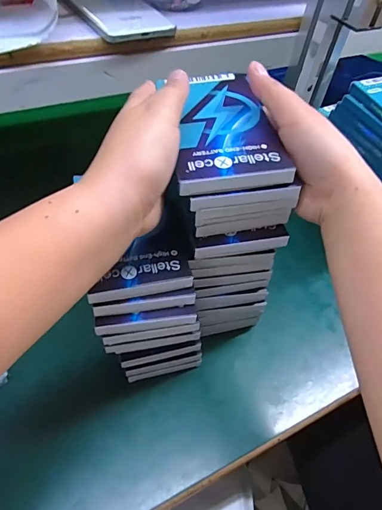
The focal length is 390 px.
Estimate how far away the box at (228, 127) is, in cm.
28.7
